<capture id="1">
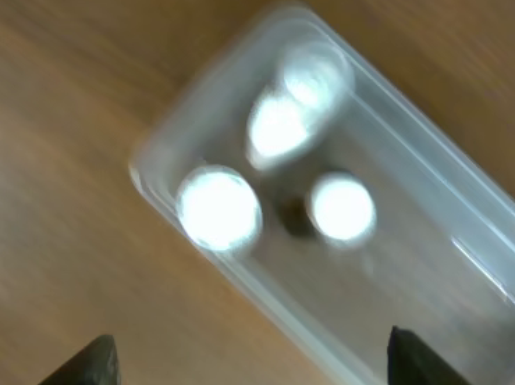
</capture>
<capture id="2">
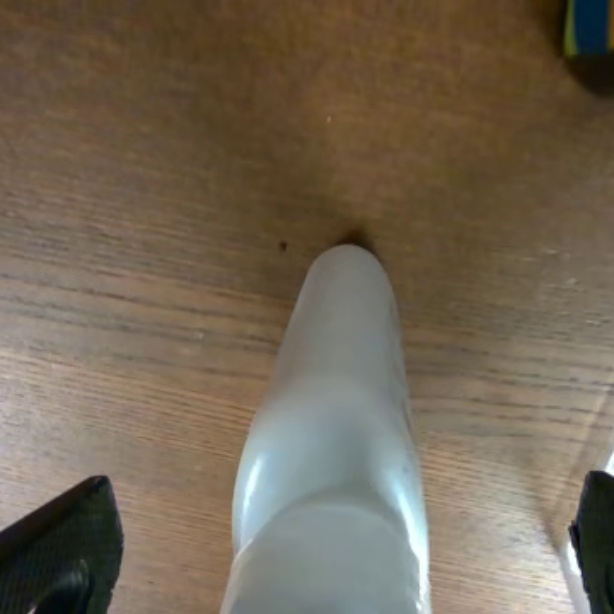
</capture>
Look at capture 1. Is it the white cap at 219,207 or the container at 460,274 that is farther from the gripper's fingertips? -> The container.
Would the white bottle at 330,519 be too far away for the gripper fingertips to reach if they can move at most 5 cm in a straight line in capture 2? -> No.
